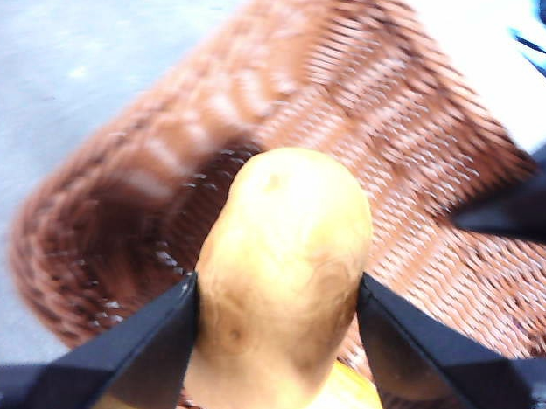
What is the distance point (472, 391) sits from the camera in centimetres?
8.0

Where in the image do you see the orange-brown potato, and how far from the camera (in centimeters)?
(283, 259), 10.7 centimeters

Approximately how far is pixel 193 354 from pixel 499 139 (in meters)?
0.214

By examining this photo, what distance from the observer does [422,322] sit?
0.329ft

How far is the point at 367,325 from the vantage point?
126 millimetres

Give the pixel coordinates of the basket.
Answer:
[384, 127]

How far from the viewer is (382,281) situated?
0.964ft

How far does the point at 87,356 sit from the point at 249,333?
0.044m

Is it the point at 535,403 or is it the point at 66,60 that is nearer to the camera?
the point at 535,403

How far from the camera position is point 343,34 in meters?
0.260

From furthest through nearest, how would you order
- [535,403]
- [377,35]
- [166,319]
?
[377,35] > [166,319] > [535,403]

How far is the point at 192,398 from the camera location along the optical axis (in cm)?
13.3

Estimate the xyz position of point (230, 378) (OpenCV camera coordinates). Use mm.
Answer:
(-13, 52, 119)

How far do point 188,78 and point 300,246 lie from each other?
0.152 m

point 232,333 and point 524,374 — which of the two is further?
point 232,333

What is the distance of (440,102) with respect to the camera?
0.818 ft

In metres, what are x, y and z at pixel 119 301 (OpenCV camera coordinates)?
(-0.098, 0.062, 0.255)

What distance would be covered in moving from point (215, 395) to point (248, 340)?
0.024m

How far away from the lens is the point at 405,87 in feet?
0.853
